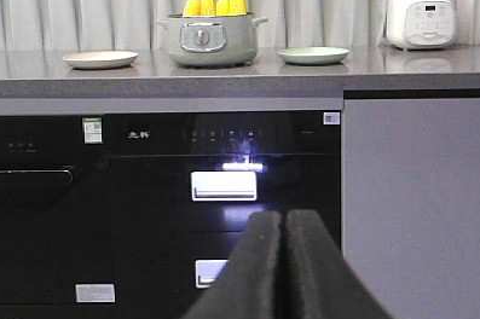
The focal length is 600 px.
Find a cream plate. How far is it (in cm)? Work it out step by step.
Position in the image: (318, 54)
Edges: (281, 56), (346, 56)
Size in the image = 346 - 281 = 65 px
True size: about 17.2 cm
Distance from the camera = focal length * true size / size in the image = 600 * 17.2 / 65 = 158.8 cm
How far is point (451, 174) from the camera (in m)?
1.464
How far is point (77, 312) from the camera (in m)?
1.578
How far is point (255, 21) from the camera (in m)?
1.598
